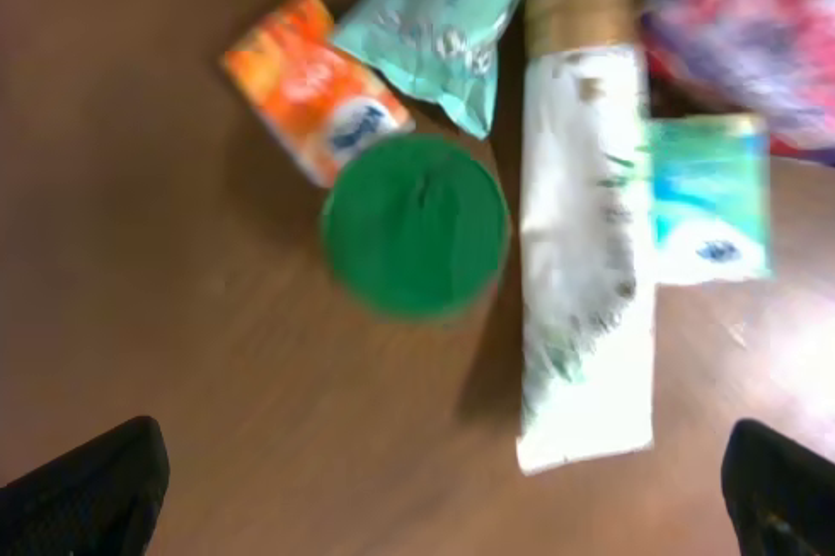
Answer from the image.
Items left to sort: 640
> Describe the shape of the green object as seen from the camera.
It looks round, like a disc.
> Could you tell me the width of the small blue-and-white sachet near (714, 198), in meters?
0.056 m
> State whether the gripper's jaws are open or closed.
The jaws are open, with a wide gap between them.
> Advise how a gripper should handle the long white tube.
Grip it gently around the middle so that it isn't squeezed too hard.
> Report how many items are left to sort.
640 items
